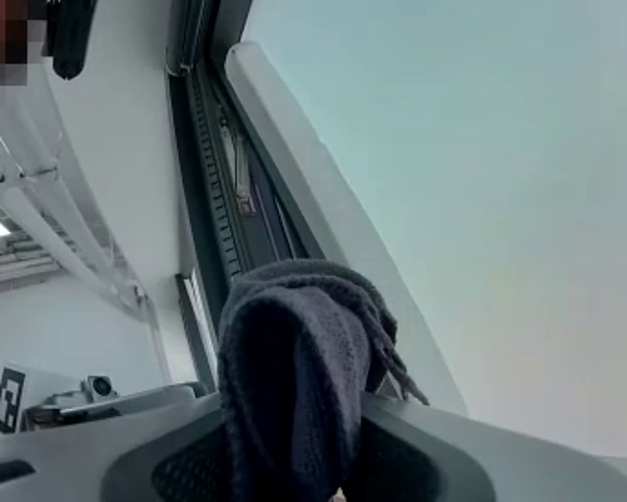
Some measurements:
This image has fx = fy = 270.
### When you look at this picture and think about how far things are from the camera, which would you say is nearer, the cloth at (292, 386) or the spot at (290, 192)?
cloth at (292, 386)

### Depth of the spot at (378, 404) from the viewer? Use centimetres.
8.4

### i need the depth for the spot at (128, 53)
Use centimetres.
42.0

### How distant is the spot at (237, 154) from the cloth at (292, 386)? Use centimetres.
36.9

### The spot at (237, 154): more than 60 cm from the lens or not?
Nope

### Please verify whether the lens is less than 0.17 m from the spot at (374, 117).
Nope

